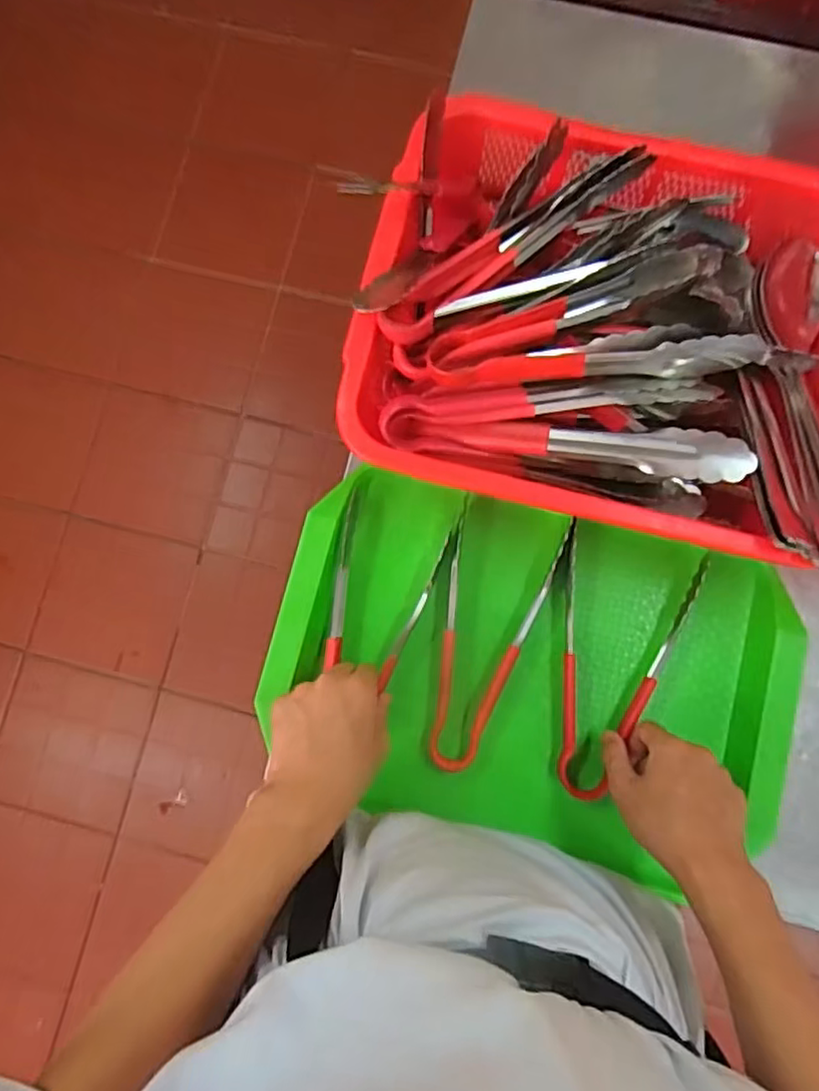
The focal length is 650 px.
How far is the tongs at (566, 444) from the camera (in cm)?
47.2
